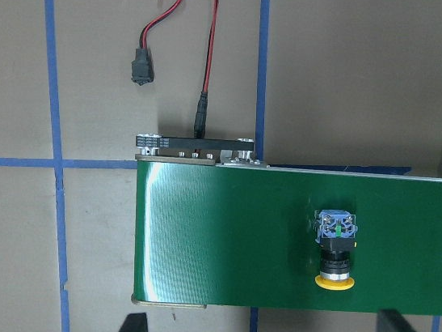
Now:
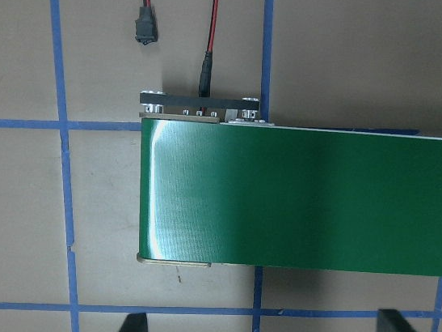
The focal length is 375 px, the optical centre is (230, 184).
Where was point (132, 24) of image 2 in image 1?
[128, 65]
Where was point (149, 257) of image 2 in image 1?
[143, 299]
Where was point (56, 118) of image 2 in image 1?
[51, 157]
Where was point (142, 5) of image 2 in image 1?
[138, 47]
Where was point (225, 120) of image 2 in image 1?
[221, 161]
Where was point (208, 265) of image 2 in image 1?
[204, 306]
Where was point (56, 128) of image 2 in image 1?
[51, 166]
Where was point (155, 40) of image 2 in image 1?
[151, 80]
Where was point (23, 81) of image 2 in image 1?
[18, 120]
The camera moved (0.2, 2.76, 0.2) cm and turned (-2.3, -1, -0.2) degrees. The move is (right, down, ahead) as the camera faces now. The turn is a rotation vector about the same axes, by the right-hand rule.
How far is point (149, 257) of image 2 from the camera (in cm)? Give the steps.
In image 1: (143, 299)
Lens distortion: small
With the camera's turn undone = (143, 299) rotated by (2.3, 1, 0.2) degrees = (150, 282)
Parallax in y = 282 - 257 = 25 px
Pixels from centre = 282 - 184 = 98 px
Depth = (focal length * move down - pixels from centre * move ahead) / parallax = (375 * 2.76 - 98 * 0.2) / 25 = (1035 - 19.6) / 25 = 1015.4 / 25 = 40.6 cm
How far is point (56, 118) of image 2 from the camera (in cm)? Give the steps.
In image 1: (51, 157)
Lens distortion: small
With the camera's turn undone = (51, 157) rotated by (2.3, 1, 0.2) degrees = (58, 141)
Parallax in y = 141 - 118 = 23 px
Pixels from centre = 141 - 184 = -43 px
Depth = (focal length * move down - pixels from centre * move ahead) / parallax = (375 * 2.76 - (-43) * 0.2) / 23 = (1035 - (-8.6)) / 23 = 1043.6 / 23 = 45.4 cm
